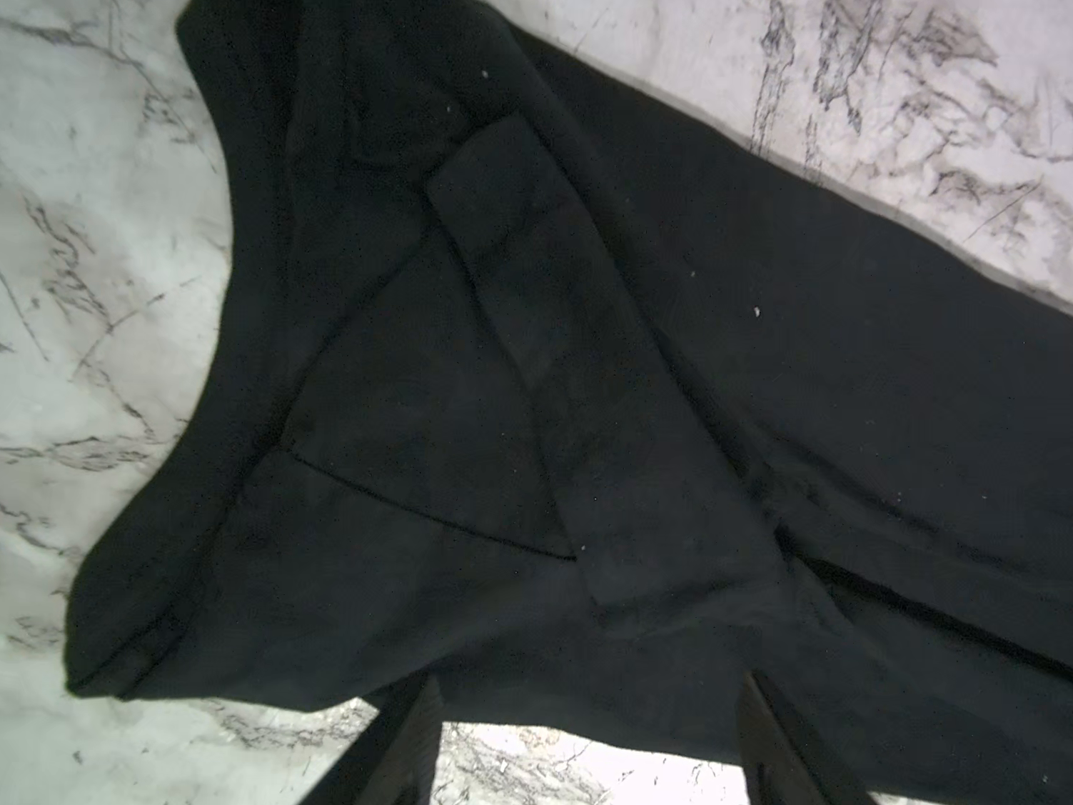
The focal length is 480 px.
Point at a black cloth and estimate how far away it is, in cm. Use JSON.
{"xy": [622, 429], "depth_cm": 16.7}
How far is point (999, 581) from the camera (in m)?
0.225
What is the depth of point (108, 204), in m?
0.156
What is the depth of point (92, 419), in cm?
16.1
